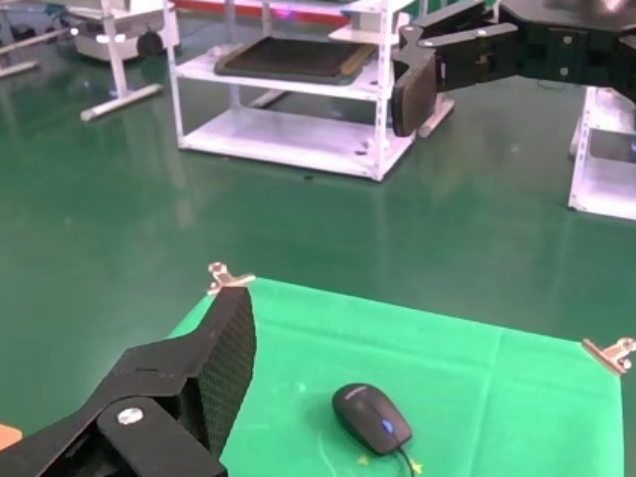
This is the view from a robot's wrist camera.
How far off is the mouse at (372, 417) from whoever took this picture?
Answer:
Looks like 0.698 metres.
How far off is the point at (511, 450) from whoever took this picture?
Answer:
Looks like 0.690 metres.
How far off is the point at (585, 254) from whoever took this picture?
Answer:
Looks like 2.069 metres.
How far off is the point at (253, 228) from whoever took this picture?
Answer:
Looks like 2.264 metres.
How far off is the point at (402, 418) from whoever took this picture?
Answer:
Looks like 0.704 metres.
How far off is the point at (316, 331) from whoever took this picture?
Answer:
Looks like 0.875 metres.
